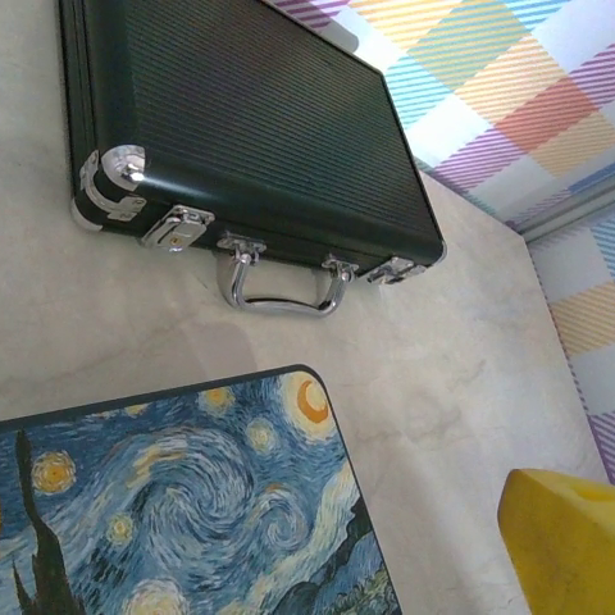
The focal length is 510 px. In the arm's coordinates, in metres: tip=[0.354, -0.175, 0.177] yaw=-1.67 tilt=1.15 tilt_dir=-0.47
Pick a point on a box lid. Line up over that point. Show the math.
Box lid: at (250, 103)
Going straight down, the gripper lands at: (72, 545)
Error right in the picture ≈ 0.068 m
Error up in the picture ≈ 0.257 m
Picture right, in the arm's axes = (cos(yaw), sin(yaw)) = (cos(-1.67), sin(-1.67)) = (-0.099, -0.995)
Picture up, in the arm's axes = (-sin(yaw), cos(yaw)) = (0.995, -0.099)
Move = error right × picture right + error up × picture up = 0.068 × (-0.099, -0.995) + 0.257 × (0.995, -0.099) = (0.249, -0.093) m
Target = tip + move = (0.354, -0.175) + (0.249, -0.093) = (0.603, -0.268) m
Distance to move = √(0.249² + (-0.093)²) = 0.266 m
Lined up already (within 0.02 m)? 0.266 ≥ 0.02, so no
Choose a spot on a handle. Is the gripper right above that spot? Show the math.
Handle: at (283, 285)
Going straight down, the gripper lands at: (72, 545)
Error right in the picture ≈ 0.153 m
Error up in the picture ≈ 0.191 m
Picture right, in the arm's axes = (cos(yaw), sin(yaw)) = (cos(-1.67), sin(-1.67)) = (-0.099, -0.995)
Picture up, in the arm's axes = (-sin(yaw), cos(yaw)) = (0.995, -0.099)
Move = error right × picture right + error up × picture up = 0.153 × (-0.099, -0.995) + 0.191 × (0.995, -0.099) = (0.175, -0.171) m
Target = tip + move = (0.354, -0.175) + (0.175, -0.171) = (0.529, -0.346) m
Distance to move = √(0.175² + (-0.171)²) = 0.245 m
Lined up (within 0.02 m)? 0.245 ≥ 0.02, so no
